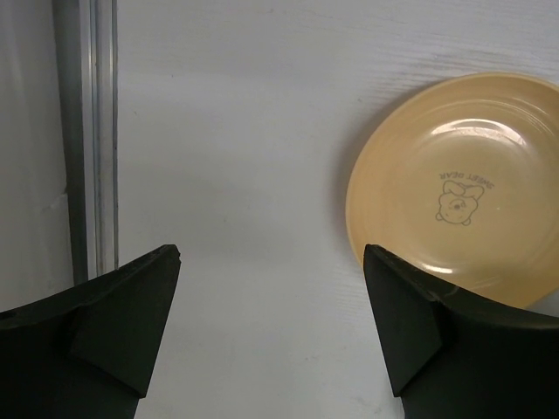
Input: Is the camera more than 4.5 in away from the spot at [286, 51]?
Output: Yes
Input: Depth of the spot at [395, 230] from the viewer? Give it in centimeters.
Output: Around 29.0 cm
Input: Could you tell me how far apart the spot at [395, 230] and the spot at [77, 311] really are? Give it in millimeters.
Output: Around 256 mm
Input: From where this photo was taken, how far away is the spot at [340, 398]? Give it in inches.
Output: Around 13.9 in
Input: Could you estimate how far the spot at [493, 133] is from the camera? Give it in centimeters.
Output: Around 26.7 cm
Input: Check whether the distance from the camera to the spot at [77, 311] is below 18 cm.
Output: Yes
